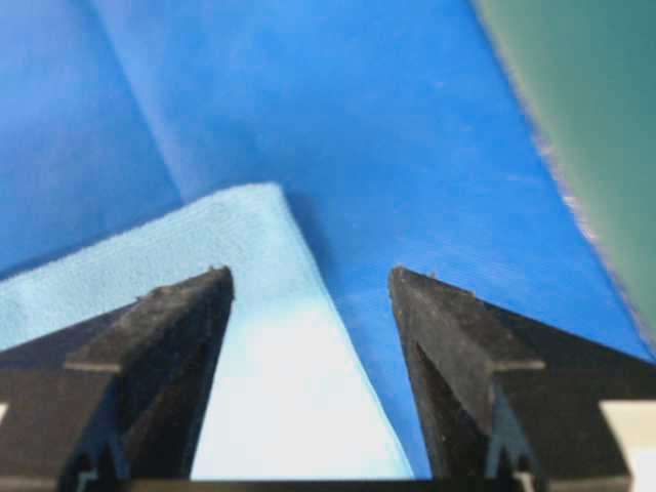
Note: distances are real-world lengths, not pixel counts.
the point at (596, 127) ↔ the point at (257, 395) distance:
19.8 cm
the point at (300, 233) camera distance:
28.9 cm
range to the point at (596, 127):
31.2 cm
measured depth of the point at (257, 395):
27.1 cm
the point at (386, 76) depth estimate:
31.0 cm
